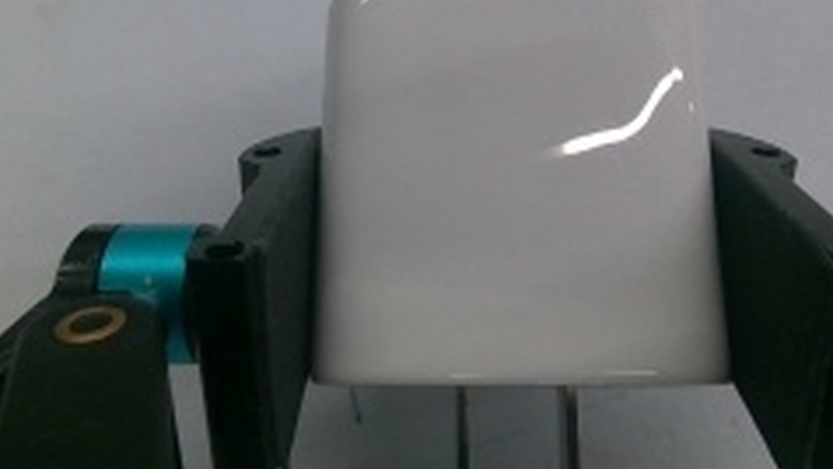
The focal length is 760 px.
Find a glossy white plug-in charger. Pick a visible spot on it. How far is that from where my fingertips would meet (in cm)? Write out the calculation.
Where the fingertips would meet: pixel (506, 232), depth ≈ 11.4 cm
Glossy white plug-in charger: pixel (519, 260), depth ≈ 7.6 cm
Ahead = object depth − fingertip depth = 7.6 − 11.4 = -3.8 cm
Right of the fingertips ≈ -0.2 cm
Down from the fingertips ≈ 0.0 cm
Total distance = √(ahead² + right² + down²) = √((-3.8)² + (-0.2)² + 0.0²) = 3.8 cm
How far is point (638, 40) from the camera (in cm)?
8.4
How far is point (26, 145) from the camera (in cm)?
13.2
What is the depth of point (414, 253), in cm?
7.7
